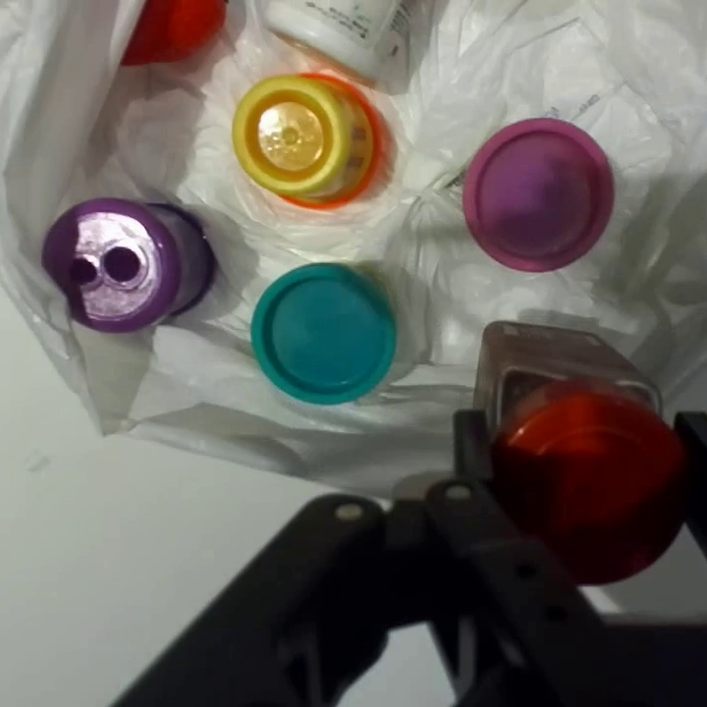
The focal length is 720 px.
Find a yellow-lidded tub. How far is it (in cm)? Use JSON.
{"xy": [292, 135], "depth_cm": 23.5}
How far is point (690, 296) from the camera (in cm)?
25.5
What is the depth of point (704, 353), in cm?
26.7
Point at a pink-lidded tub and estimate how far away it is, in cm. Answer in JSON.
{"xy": [538, 194], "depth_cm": 24.6}
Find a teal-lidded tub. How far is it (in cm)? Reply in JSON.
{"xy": [324, 335], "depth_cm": 25.5}
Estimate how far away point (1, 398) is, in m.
0.32
